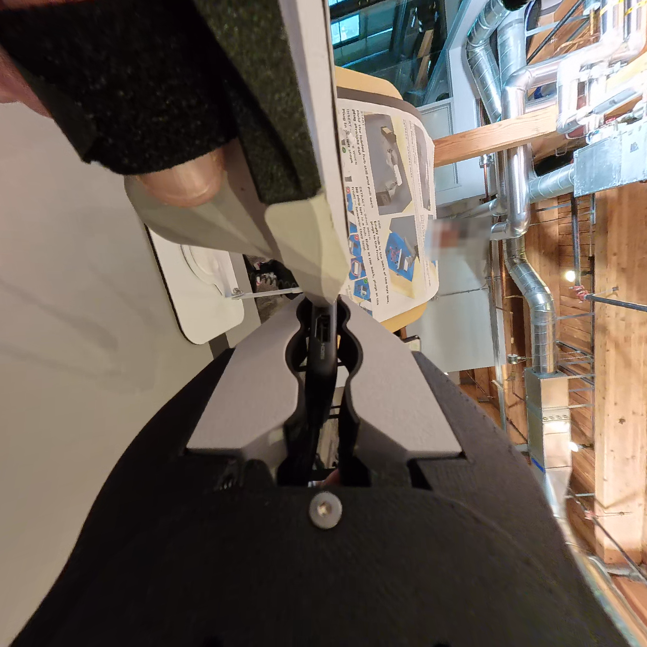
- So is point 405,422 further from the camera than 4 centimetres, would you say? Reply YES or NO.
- YES
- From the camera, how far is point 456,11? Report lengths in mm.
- 2999 millimetres
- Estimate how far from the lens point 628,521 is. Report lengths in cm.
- 290.5 centimetres
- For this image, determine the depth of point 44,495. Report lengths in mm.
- 169 millimetres
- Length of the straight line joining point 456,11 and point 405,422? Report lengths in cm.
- 476.3 centimetres
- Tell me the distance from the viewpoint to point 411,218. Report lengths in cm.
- 41.3 centimetres
